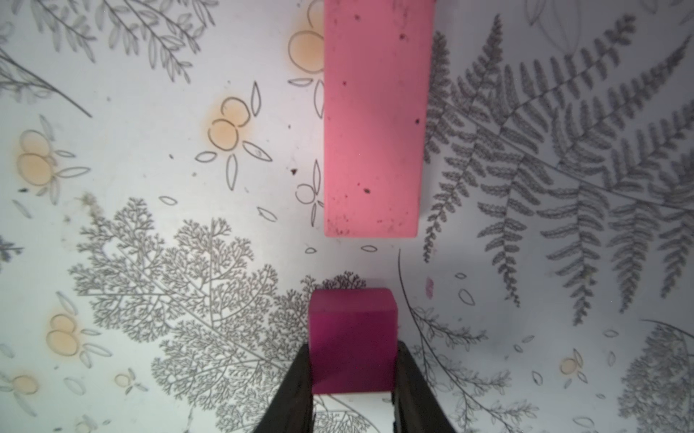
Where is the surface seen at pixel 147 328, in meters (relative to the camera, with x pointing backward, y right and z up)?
(-0.093, -0.078, -0.040)

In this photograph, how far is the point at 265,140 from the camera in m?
0.082

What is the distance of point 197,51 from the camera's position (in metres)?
0.076

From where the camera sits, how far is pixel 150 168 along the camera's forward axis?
0.268ft

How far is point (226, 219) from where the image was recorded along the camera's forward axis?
3.40 inches

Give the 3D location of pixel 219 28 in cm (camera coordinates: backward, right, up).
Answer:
(-7.5, -4.0, 5.4)

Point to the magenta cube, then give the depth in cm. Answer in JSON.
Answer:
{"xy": [352, 329], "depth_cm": 7.9}

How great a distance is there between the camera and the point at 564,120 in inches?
3.38

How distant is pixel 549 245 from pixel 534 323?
3.2 centimetres

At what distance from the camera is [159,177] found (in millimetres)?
82

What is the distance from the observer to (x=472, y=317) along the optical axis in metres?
0.099

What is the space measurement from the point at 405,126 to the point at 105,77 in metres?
0.093

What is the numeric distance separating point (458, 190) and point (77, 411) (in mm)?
171

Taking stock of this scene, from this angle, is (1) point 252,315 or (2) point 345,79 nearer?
(2) point 345,79

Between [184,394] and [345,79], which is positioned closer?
[345,79]

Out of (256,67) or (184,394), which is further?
(184,394)

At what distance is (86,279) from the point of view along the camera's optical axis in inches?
3.46

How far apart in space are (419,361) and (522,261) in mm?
56
